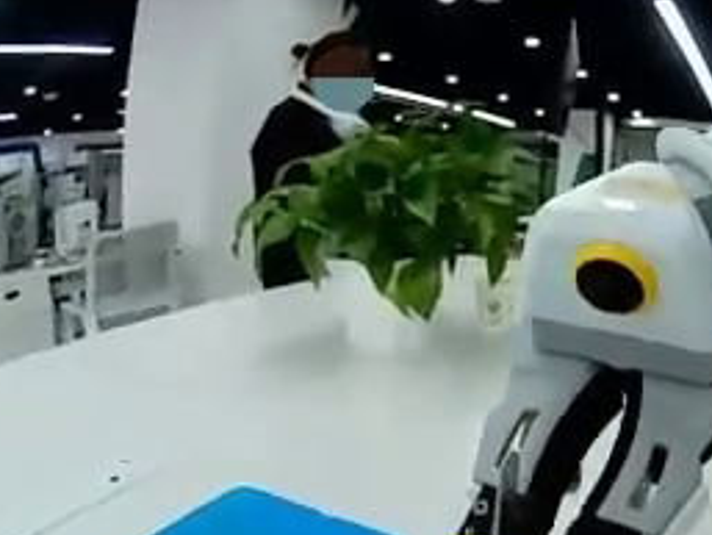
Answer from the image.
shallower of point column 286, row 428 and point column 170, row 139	point column 286, row 428
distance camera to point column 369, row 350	0.8 m
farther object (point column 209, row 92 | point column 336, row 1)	point column 336, row 1
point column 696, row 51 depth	4.1 m
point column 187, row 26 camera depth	3.3 m
